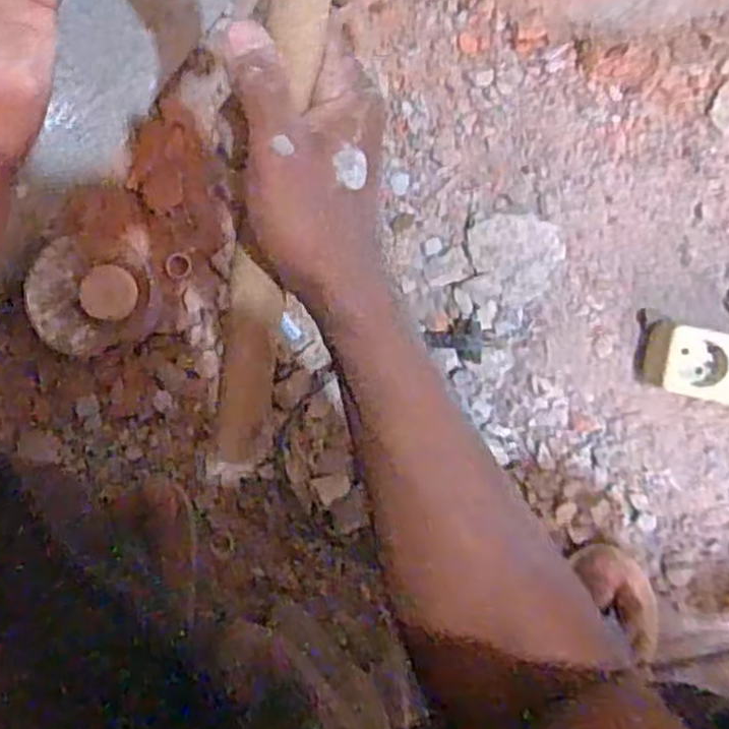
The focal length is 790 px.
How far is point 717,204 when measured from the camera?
0.73 m

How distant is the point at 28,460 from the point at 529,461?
42.9cm

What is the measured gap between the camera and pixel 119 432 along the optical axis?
0.70 meters

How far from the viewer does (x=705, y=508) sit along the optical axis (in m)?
0.76

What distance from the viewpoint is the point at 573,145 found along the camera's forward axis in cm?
72.0

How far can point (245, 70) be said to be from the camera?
11.76 inches

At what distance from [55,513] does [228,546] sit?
0.506 ft

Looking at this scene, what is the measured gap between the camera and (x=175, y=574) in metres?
0.71

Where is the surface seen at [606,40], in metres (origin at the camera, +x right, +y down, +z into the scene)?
(0.203, -0.287, 0.706)

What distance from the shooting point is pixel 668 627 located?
762mm

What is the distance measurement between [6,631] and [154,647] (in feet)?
0.41

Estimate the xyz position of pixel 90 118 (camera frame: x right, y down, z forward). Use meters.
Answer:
(-0.207, -0.186, 0.550)

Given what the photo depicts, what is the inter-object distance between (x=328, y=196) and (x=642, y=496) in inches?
20.82

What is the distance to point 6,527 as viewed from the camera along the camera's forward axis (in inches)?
25.89

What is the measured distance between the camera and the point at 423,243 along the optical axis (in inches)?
28.02

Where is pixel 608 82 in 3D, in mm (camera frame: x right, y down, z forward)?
(205, -251, 715)

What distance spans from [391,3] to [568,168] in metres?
0.21

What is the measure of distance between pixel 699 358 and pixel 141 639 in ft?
1.69
